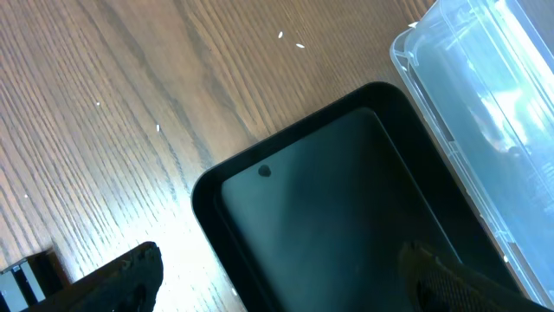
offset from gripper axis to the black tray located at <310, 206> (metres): 0.028 to the right; 0.079 down
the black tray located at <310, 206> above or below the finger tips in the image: above
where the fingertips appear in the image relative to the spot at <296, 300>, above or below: above
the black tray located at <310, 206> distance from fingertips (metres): 0.160
